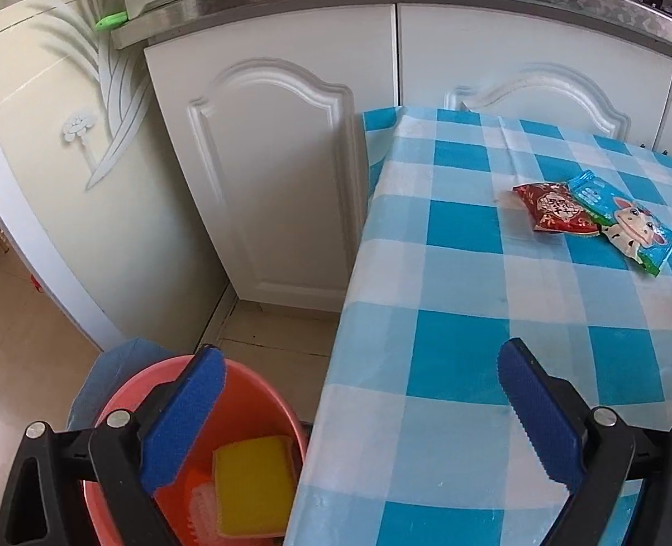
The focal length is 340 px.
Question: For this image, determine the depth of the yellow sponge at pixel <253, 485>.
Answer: ~11.7 inches.

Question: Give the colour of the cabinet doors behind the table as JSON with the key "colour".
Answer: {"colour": "white"}

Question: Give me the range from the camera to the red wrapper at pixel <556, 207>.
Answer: ~8.6 inches.

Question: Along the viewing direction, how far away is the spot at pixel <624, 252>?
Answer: ~7.9 inches.

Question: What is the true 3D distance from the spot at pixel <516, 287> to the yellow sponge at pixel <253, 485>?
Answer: ~12.2 inches.

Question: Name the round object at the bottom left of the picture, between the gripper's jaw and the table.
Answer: It is a reddish-pink plastic basin or bucket.

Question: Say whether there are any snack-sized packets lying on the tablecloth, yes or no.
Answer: Yes, there are packets lying on the tablecloth.

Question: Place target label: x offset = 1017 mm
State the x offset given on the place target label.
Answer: The x offset on the place target label is 1017 mm.

